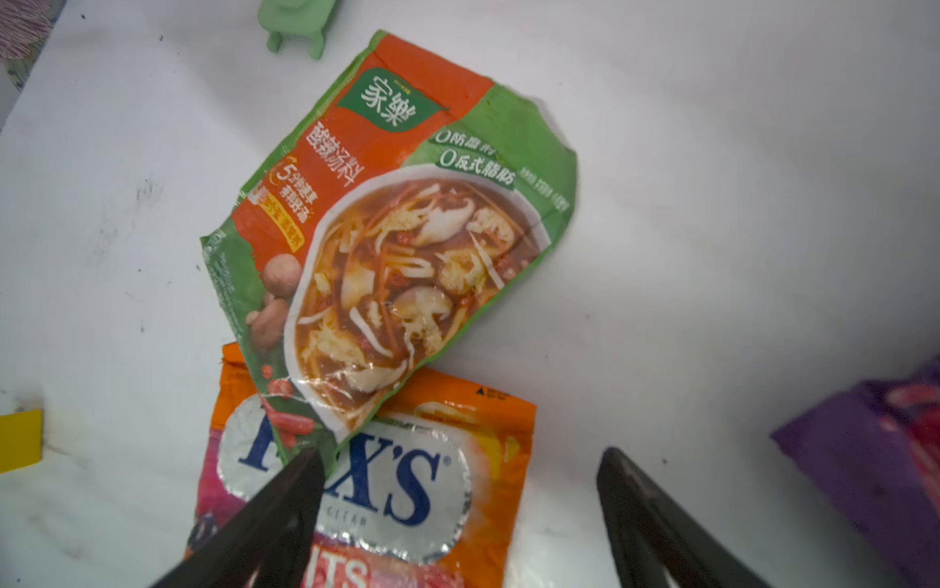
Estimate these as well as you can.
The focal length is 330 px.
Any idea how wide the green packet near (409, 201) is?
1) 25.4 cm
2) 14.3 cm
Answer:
2
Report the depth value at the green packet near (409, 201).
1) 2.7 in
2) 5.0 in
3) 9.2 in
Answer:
2
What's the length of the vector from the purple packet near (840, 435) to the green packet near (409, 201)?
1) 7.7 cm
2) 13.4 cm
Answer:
2
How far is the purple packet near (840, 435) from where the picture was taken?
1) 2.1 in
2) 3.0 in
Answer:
2
